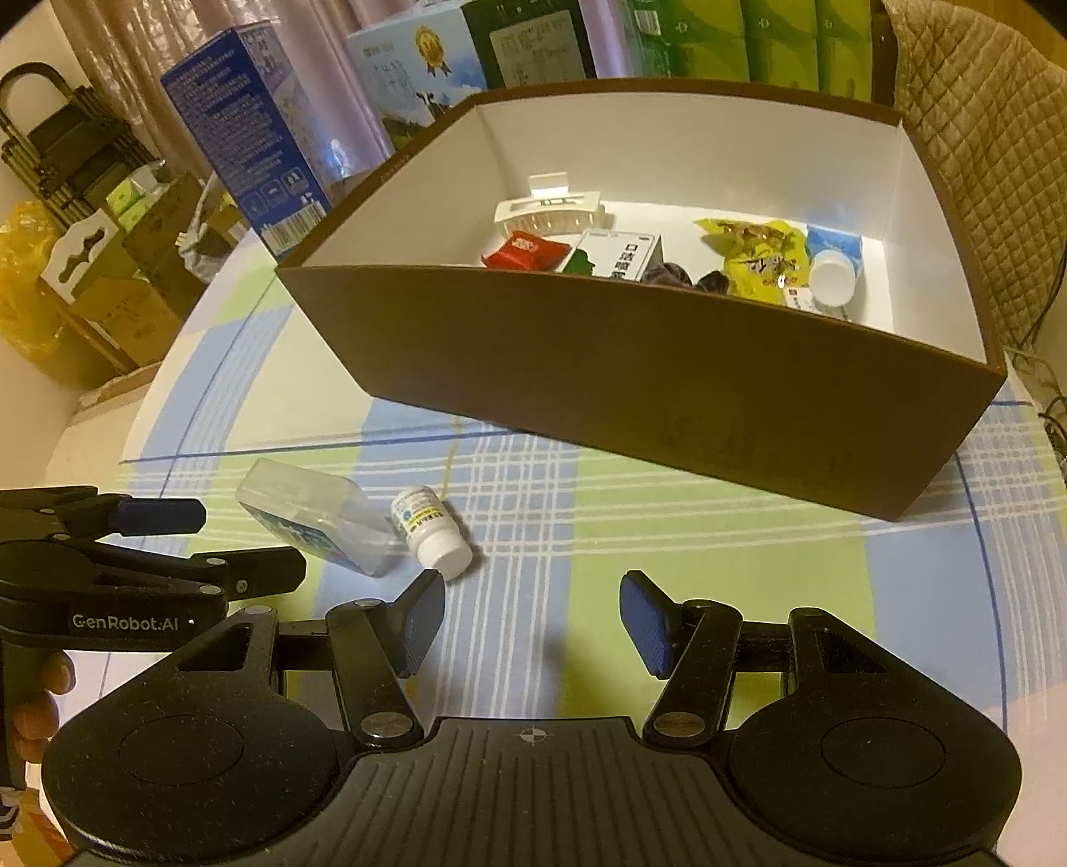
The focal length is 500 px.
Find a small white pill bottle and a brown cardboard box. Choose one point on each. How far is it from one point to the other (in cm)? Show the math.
Small white pill bottle: pixel (434, 526), depth: about 24.2 cm
Brown cardboard box: pixel (639, 380), depth: about 20.2 cm
Gap across the image: about 11.4 cm
Depth gap = 24.2 - 20.2 = 4.0 cm
Distance = sqrt(gap across the image^2 + depth gap^2) = sqrt(11.4^2 + 4.0^2) = 12.1 cm
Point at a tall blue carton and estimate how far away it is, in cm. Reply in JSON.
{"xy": [246, 127], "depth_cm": 35.3}
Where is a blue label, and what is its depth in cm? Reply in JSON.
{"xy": [316, 536], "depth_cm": 23.6}
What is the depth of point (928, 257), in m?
0.19
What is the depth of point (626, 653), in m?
0.21
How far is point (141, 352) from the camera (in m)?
1.01
